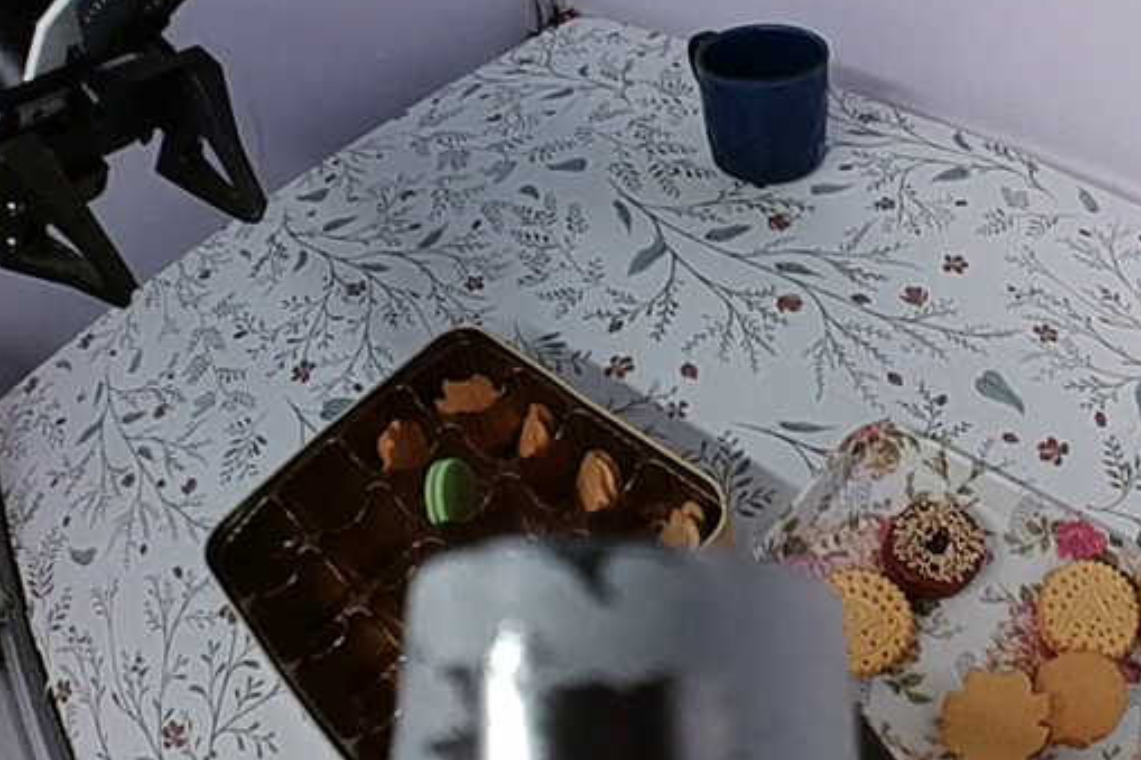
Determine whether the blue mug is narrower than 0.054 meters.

No.

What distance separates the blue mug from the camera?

0.526 meters.

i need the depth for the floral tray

0.350 meters.

